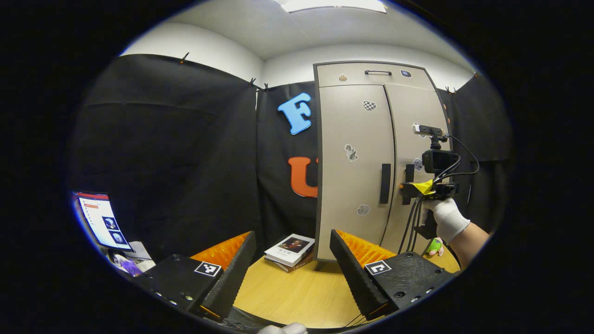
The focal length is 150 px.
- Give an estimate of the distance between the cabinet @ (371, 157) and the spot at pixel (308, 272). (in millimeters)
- About 681 mm
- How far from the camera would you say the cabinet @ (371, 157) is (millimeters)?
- About 437 mm
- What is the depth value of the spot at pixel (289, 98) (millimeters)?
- About 970 mm
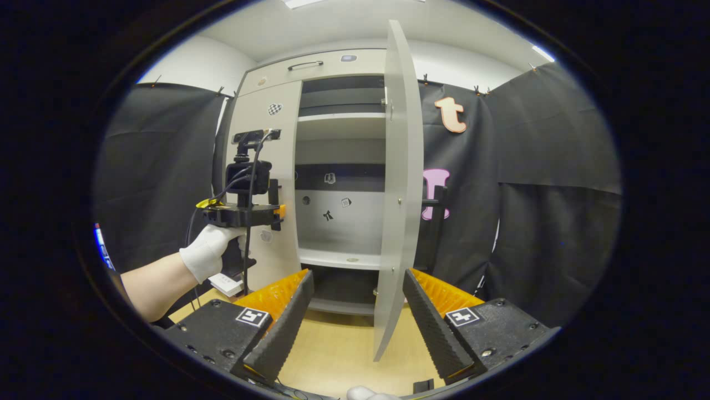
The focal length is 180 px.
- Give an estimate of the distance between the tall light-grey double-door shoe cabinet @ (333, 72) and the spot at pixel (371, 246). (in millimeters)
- About 719 mm
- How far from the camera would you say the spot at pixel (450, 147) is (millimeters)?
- About 839 mm
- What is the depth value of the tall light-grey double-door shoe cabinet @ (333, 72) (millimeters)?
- About 369 mm
